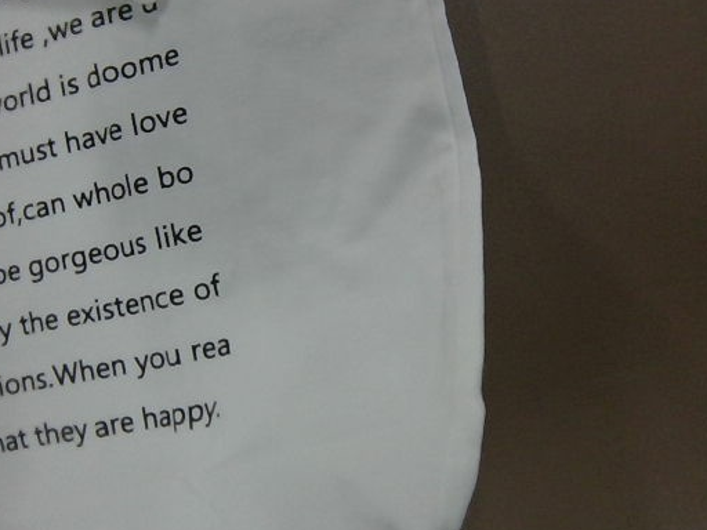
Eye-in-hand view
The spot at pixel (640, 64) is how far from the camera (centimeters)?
Approx. 21.2cm
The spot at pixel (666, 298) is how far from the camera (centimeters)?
Approx. 21.3cm
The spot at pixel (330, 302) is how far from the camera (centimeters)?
Approx. 23.3cm
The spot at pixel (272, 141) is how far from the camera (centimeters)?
Approx. 23.5cm
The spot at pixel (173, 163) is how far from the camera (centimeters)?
Approx. 24.2cm
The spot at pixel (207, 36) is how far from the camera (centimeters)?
Approx. 23.8cm
